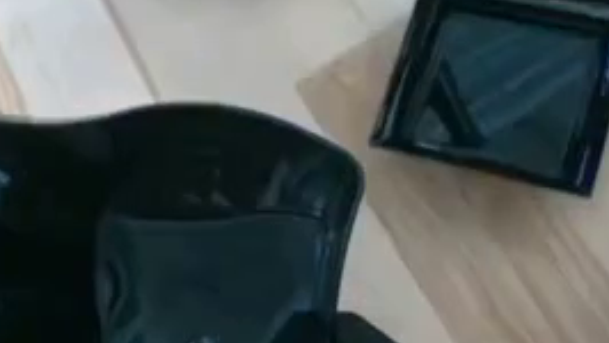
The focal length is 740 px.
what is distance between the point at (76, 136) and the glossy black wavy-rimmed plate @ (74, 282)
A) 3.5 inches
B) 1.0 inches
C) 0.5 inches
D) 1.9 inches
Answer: B
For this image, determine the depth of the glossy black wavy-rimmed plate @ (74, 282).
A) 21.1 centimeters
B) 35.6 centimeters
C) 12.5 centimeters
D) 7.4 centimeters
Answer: C
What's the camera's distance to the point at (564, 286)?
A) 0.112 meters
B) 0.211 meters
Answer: B
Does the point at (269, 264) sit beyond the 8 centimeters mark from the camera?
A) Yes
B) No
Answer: A
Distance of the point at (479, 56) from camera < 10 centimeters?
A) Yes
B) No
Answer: B
